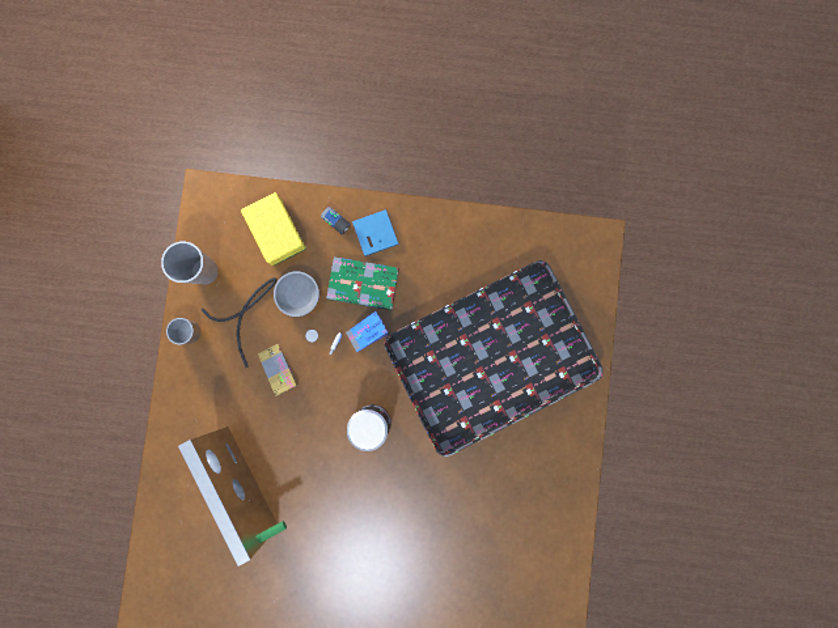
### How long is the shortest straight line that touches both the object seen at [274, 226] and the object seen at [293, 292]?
~2.9 cm.

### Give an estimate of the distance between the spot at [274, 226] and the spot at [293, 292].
~12.2 cm.

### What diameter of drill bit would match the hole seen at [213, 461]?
~4.1 cm.

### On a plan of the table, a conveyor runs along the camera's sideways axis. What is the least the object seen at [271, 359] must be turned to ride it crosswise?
~25°.

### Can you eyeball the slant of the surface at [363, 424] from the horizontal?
~0°.

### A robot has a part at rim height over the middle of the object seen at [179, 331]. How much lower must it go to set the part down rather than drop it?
~3.8 cm.

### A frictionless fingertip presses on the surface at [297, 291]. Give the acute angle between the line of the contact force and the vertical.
~0°.

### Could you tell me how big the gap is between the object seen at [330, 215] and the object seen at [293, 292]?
~9.5 cm.

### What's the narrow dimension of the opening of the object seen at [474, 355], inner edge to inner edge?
~22.7 cm.

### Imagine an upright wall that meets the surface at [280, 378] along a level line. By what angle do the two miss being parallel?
~74°.

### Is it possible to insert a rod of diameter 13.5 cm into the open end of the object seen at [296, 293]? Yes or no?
No.

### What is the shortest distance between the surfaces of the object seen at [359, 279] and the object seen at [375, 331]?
~1.1 cm.

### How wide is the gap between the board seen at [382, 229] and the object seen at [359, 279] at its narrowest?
~1.3 cm.

